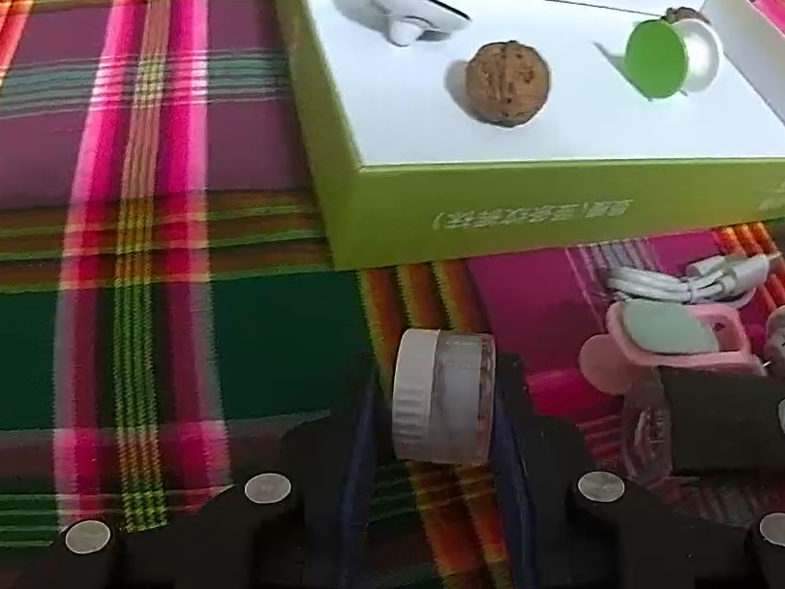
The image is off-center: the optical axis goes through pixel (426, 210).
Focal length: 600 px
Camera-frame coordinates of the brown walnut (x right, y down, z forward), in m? 0.024, -0.044, 0.184
